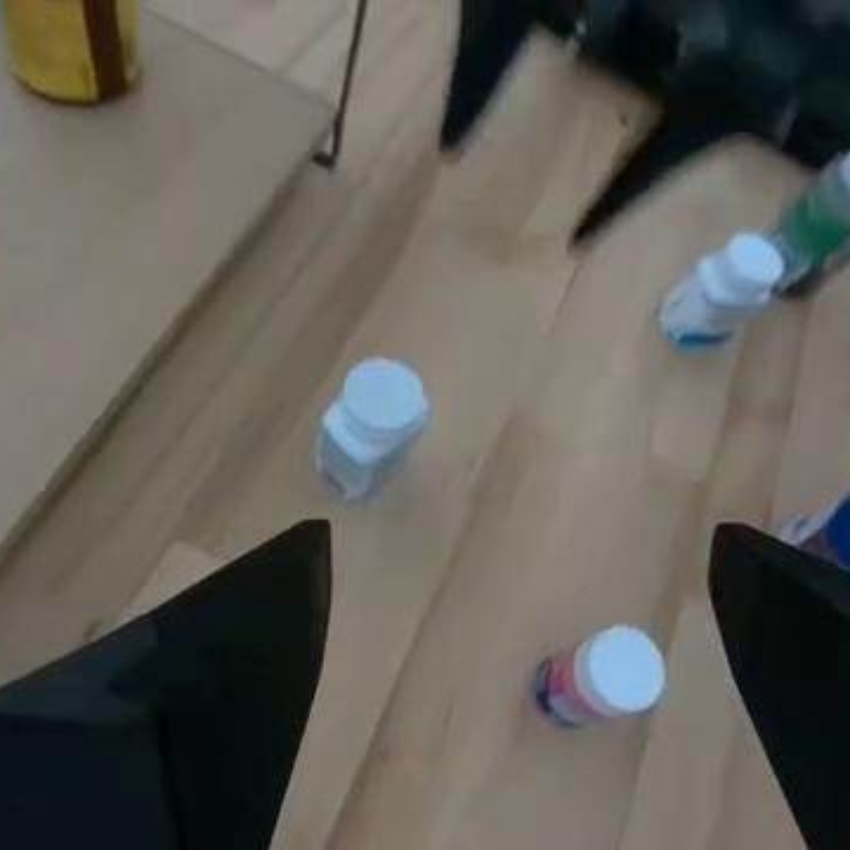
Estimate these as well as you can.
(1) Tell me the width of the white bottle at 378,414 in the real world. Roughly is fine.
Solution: 0.04 m.
